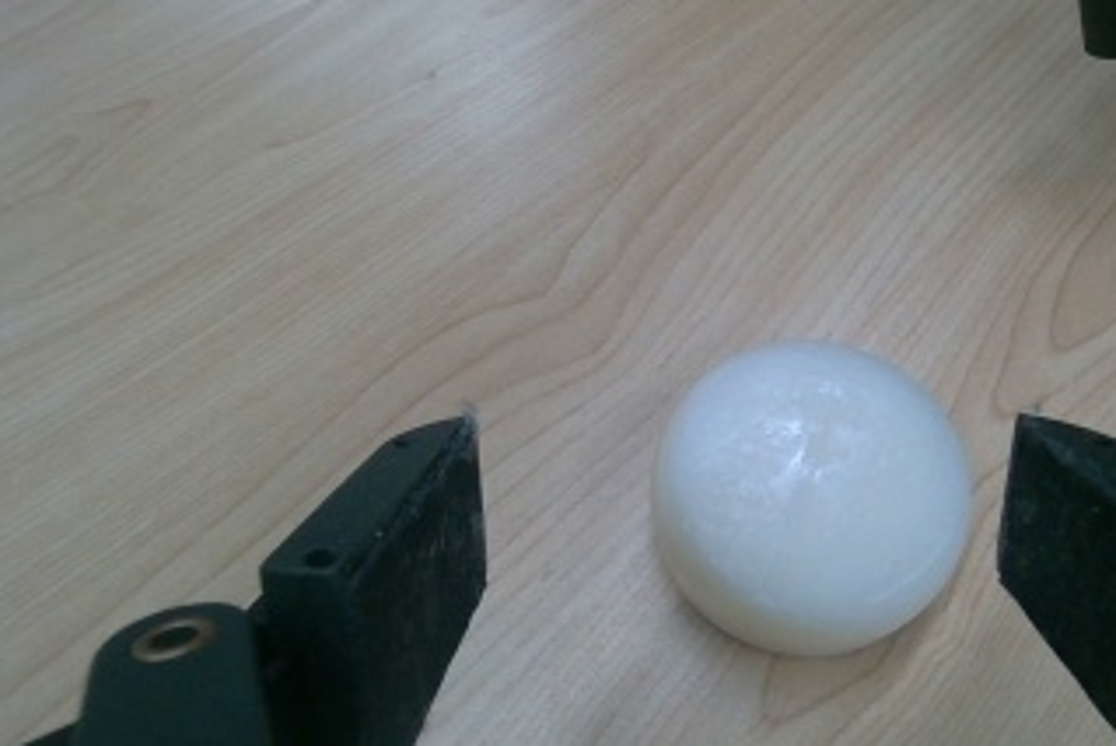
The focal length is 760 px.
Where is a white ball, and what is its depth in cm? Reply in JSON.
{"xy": [813, 492], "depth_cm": 14.7}
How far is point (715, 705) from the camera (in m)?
0.17
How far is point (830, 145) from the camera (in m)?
0.24
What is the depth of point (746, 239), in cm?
22.3
